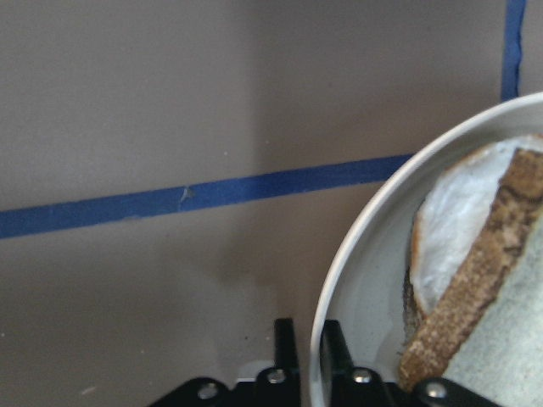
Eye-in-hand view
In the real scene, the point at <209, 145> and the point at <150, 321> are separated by 7.4 centimetres, point to point.
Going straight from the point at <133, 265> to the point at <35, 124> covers 6.0 centimetres.
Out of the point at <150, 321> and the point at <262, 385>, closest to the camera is the point at <262, 385>.
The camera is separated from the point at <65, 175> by 13.7 centimetres.
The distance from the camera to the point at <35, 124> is 13.1 centimetres.
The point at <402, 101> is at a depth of 15.7 centimetres.
